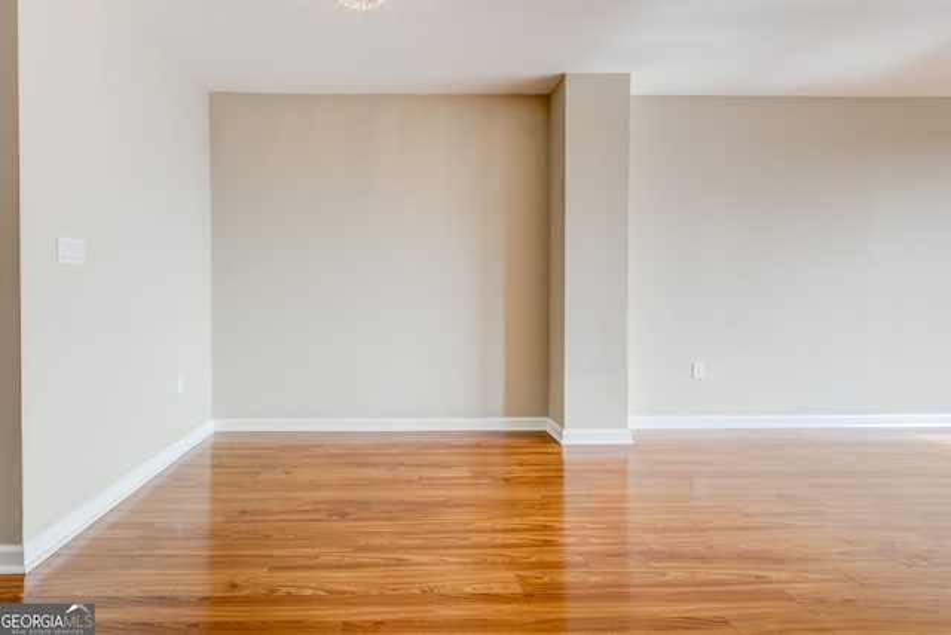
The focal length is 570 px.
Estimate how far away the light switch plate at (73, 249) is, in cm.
233.4
